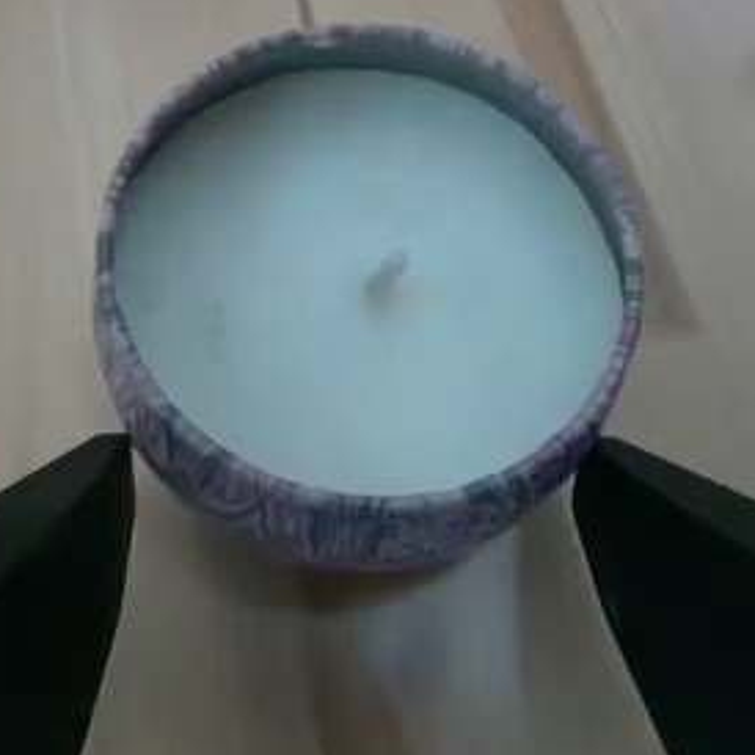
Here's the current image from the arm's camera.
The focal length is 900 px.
(1) On the screen, to get to the candle bowl located at <395, 527>, which vertical direction does the small round patterned candle cup need to take?
Options: up | down
Solution: down
(2) Based on the image, is the candle bowl located at <395, 527> more than 10cm across?
Options: No | Yes
Solution: No
(3) Is the small round patterned candle cup narrow enough for a 2.8cm grip?
Options: No | Yes
Solution: No
(4) the move from the candle bowl located at <395, 527> to the small patterned bowl located at <340, 530> in camera left/right, up/down, forward/back? [centimeters]
Solution: left: 0.5cm / down: 0.0cm / forward: 0.0cm
